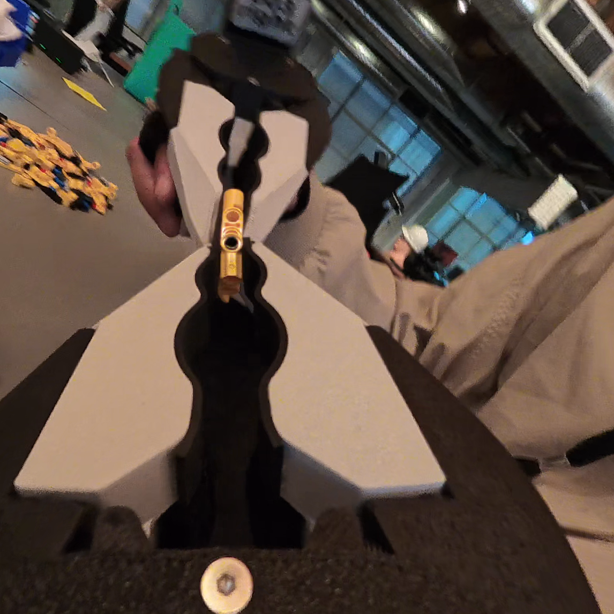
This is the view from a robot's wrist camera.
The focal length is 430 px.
Please give distance of the grey table at x=56, y=273 from the beige sleeve at x=557, y=329.
[a] 562 mm
[b] 371 mm
[c] 850 mm
Answer:
[b] 371 mm
Please determine how far apart the surface at x=214, y=326 and the surface at x=67, y=187 are.
[a] 202 mm
[b] 102 mm
[c] 796 mm
[d] 401 mm
Answer:
[a] 202 mm
So is the surface at x=312, y=516 further from the camera than 180 mm, would you say?
[a] No
[b] Yes
Answer:
[a] No
What's the camera's distance to the beige sleeve at x=557, y=329?
[a] 360 mm
[b] 212 mm
[c] 610 mm
Answer:
[a] 360 mm
Tell me the distance from the camera to the grey table at x=56, y=273.
[a] 82 mm
[b] 282 mm
[c] 152 mm
Answer:
[b] 282 mm
When you look at this picture and think about how far things are from the camera, which would you say is nearer, the surface at x=214, y=326 or the surface at x=28, y=240?
[a] the surface at x=28, y=240
[b] the surface at x=214, y=326
Answer:
[a] the surface at x=28, y=240
Where along the depth axis is the surface at x=188, y=588, counting from the camera?
[a] 12 mm
[b] 50 mm
[c] 102 mm
[d] 24 mm
Answer:
[b] 50 mm
Of the surface at x=464, y=295 and the surface at x=125, y=169, is the latter farther from the camera?
[a] Yes
[b] No
Answer:
[a] Yes
